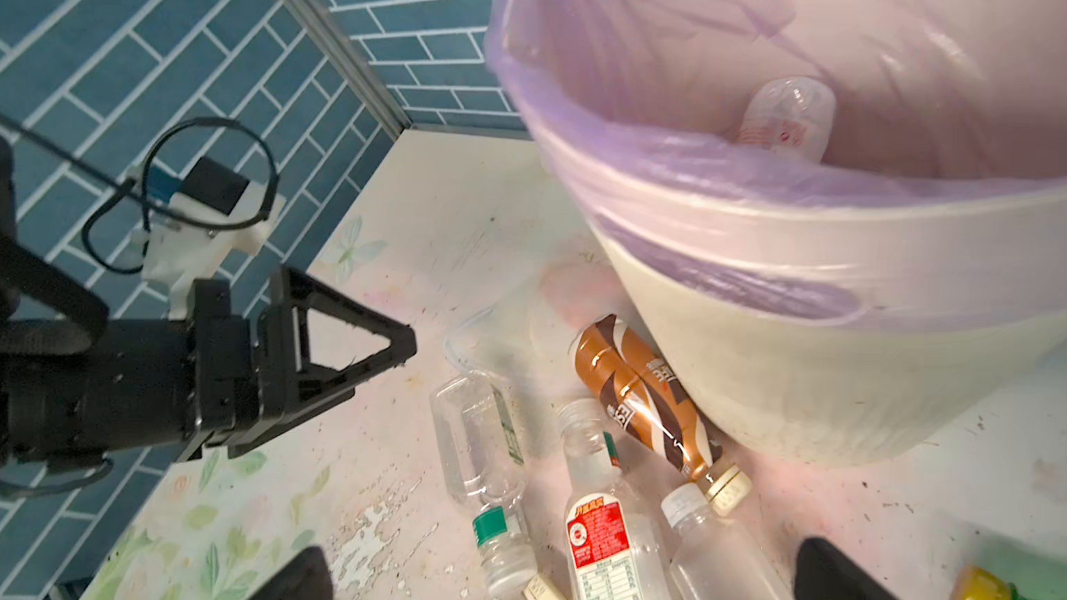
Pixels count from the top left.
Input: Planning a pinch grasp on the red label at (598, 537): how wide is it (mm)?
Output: 40mm
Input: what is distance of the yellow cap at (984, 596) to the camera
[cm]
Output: 24.9cm
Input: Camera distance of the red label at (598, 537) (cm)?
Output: 31.9cm
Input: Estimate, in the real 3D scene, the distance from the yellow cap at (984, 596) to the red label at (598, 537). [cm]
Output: 21.1cm
